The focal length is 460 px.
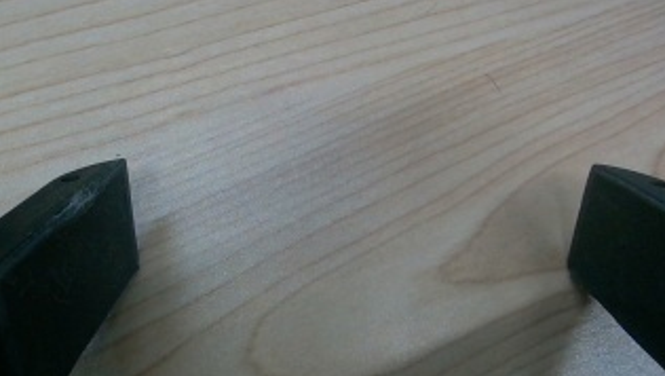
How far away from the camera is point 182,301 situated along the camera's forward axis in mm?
94

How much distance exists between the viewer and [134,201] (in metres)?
0.101

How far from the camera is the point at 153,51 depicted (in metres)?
0.117

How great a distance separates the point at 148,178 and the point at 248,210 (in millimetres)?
24

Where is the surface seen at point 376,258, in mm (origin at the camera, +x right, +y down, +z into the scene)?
(9, 15, 99)

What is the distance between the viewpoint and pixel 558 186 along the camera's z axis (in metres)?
0.108

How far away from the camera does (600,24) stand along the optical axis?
0.127 meters

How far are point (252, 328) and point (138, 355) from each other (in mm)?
23

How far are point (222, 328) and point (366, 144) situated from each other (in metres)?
0.052

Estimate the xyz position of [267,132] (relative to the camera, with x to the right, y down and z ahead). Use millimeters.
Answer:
(-16, -13, 109)

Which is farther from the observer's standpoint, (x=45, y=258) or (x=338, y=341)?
(x=338, y=341)

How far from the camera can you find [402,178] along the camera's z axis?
0.106 meters

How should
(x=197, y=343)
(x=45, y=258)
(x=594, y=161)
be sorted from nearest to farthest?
(x=45, y=258) < (x=197, y=343) < (x=594, y=161)

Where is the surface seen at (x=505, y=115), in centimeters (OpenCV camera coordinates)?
(4.3, -1.8, 11.4)

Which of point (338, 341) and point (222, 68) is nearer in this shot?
point (338, 341)

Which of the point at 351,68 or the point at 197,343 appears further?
the point at 351,68

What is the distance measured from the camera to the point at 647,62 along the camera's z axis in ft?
0.403

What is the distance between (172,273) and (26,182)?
41mm

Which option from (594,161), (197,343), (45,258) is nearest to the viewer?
(45,258)

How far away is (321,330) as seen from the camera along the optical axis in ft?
0.304

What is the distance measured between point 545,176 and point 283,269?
0.210 feet

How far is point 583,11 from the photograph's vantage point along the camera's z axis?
0.423 ft

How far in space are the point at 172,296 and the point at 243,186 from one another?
2.8 cm
